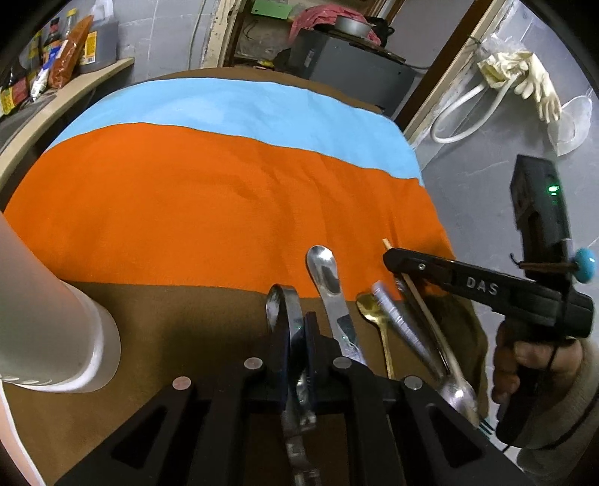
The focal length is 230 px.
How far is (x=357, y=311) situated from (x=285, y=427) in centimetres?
9.0

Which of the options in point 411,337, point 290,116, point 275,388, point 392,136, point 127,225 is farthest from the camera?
point 392,136

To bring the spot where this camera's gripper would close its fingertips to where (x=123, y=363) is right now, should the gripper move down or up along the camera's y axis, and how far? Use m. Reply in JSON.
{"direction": "down", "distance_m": 0.021}

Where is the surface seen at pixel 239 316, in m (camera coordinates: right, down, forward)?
(-0.032, 0.031, 0.124)

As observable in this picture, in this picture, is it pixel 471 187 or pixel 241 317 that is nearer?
pixel 241 317

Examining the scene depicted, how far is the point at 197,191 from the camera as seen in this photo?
5.92 inches

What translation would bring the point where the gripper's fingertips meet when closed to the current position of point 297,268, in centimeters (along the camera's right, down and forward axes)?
(0.1, -2.9, 2.1)

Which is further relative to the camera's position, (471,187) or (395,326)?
(471,187)

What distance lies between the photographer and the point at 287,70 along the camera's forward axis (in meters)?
1.02

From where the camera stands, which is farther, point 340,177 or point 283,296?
point 340,177

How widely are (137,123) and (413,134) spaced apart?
848mm

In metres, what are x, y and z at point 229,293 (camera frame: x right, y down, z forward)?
(-0.038, 0.019, 0.128)

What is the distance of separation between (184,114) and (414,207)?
10.82 inches

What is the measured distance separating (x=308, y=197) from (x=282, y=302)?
0.10 m

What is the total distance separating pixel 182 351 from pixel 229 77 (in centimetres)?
34.9

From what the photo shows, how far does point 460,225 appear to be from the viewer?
0.63m

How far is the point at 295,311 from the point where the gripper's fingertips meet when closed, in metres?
0.02

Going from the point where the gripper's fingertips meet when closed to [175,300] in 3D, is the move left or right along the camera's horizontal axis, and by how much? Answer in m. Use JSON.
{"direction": "left", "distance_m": 0.068}

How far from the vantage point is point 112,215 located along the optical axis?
119 mm

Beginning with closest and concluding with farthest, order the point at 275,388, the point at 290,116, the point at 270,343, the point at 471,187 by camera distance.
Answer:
1. the point at 275,388
2. the point at 270,343
3. the point at 290,116
4. the point at 471,187

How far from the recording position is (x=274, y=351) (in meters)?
0.09

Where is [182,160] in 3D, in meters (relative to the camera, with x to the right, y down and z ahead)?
(-0.091, -0.080, 0.157)

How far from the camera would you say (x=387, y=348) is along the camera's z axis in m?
0.14

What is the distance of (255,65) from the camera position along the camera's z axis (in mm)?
1229

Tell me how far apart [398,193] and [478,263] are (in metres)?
0.56

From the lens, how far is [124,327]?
0.321 feet

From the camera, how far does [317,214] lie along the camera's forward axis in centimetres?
18.2
